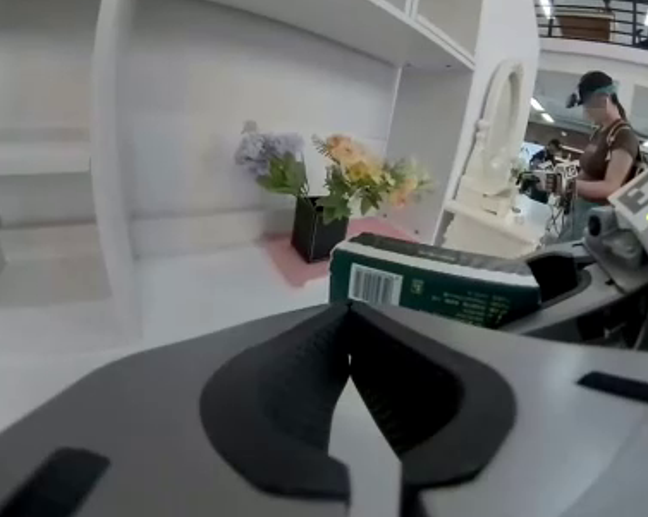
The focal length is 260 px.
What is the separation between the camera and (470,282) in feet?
0.532

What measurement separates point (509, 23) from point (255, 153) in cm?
166.6

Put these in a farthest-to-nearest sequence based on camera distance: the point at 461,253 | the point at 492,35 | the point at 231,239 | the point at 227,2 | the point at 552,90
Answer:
1. the point at 552,90
2. the point at 492,35
3. the point at 231,239
4. the point at 227,2
5. the point at 461,253

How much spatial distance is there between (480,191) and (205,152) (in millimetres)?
1212

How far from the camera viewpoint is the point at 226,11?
0.332 meters

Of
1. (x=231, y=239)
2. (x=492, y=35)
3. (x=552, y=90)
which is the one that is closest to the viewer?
(x=231, y=239)

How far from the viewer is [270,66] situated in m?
0.441

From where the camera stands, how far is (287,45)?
0.431 meters

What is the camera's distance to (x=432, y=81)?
552 mm

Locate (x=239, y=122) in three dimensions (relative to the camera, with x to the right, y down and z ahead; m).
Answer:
(-0.183, -0.273, 0.479)

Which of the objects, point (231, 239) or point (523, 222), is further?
point (523, 222)

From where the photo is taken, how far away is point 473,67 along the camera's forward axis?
1.477ft

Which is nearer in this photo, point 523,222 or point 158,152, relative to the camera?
point 158,152

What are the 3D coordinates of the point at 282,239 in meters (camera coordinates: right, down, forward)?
(-0.100, -0.044, 0.634)

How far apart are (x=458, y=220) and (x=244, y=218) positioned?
39.68 inches

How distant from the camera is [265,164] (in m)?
0.475

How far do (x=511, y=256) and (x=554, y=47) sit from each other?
3.914m

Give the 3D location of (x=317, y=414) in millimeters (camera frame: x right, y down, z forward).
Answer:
(-3, 58, 94)

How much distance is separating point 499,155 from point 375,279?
171.1 centimetres

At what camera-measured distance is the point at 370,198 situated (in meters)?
0.433

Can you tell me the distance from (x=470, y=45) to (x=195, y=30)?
24.60 inches

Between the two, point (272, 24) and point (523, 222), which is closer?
point (272, 24)

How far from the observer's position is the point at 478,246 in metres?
1.108
